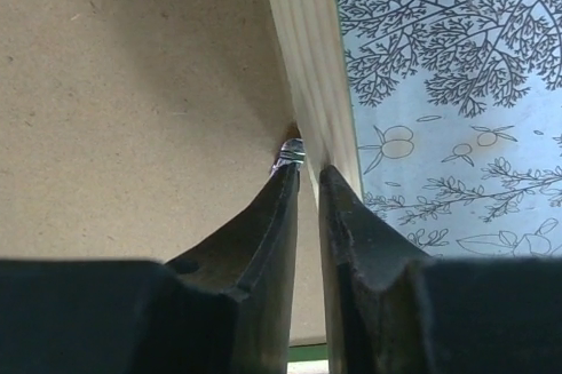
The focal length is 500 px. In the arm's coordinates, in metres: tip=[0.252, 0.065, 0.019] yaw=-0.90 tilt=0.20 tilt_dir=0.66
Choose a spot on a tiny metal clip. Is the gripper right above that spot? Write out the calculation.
Tiny metal clip: at (291, 152)
Going straight down, the gripper lands at: (307, 155)
Offset right in the picture ≈ -0.005 m
Offset up in the picture ≈ -0.001 m
Picture right, in the arm's axes = (cos(yaw), sin(yaw)) = (cos(-0.90), sin(-0.90)) = (0.622, -0.783)
Picture up, in the arm's axes = (-sin(yaw), cos(yaw)) = (0.783, 0.622)
Move = offset right * picture right + offset up * picture up = -0.005 * (0.622, -0.783) + (-0.001) * (0.783, 0.622) = (-0.004, 0.003) m
Goal = tip + move = (0.252, 0.065) + (-0.004, 0.003) = (0.248, 0.068) m
Distance to move = sqrt((-0.004)^2 + 0.003^2) = 0.005 m
Lined up (within 0.02 m)? 0.005 < 0.02, so yes
